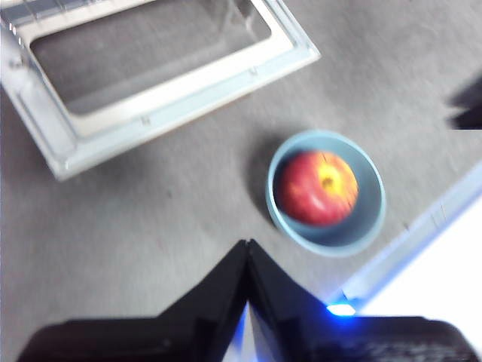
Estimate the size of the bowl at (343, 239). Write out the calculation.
True size ≈ 12.2 cm
Opposite edges: (272, 160), (381, 226)
Size in the image = √((381 - 272)² + (226 - 160)²) = 127 px
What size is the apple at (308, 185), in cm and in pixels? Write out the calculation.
True size ≈ 7.7 cm
Opposite edges: (279, 178), (357, 197)
Size in the image = √((357 - 279)² + (197 - 178)²) = 80 px
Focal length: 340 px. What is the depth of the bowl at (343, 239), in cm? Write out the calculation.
Distance = focal length · true size / size in the image = 340 · 12.2 / 127 = 32.7 cm
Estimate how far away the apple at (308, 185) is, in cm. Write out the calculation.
Distance = focal length · true size / size in the image = 340 · 7.7 / 80 = 32.7 cm
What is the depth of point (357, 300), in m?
0.367
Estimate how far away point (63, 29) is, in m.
0.352
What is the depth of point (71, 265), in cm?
29.8
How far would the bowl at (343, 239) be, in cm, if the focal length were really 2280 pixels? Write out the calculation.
Distance = focal length · true size / size in the image = 2280 · 12.2 / 127 = 219.0 cm
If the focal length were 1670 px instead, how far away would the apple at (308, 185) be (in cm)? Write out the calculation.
Distance = focal length · true size / size in the image = 1670 · 7.7 / 80 = 160.7 cm
